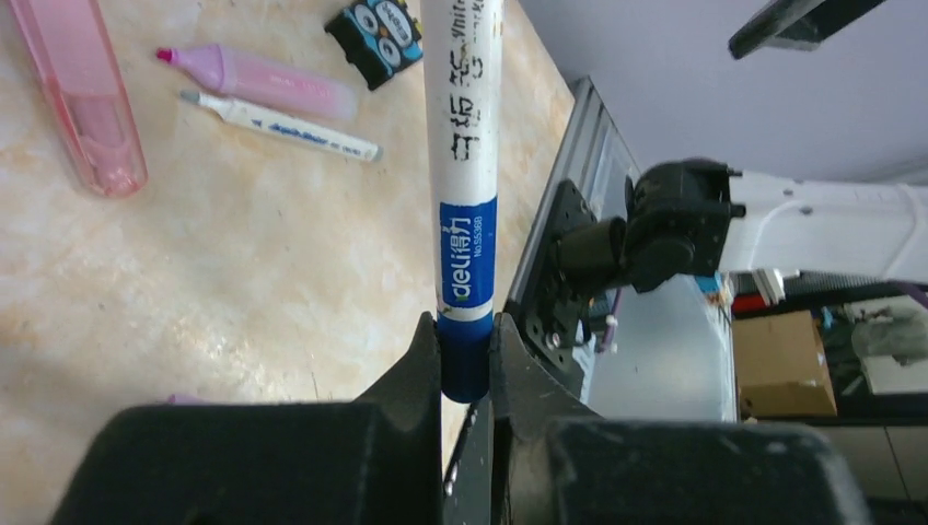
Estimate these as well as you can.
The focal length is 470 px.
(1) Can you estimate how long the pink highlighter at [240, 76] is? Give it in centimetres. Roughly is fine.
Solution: 10 centimetres end to end.
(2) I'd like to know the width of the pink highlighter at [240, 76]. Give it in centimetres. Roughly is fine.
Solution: Probably around 2 centimetres.
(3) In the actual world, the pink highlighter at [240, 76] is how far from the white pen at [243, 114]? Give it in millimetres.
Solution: Approximately 18 millimetres.
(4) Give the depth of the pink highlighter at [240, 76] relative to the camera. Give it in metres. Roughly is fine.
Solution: 0.23 metres, roughly.
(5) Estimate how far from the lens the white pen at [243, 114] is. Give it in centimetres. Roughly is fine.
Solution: It's about 23 centimetres away.
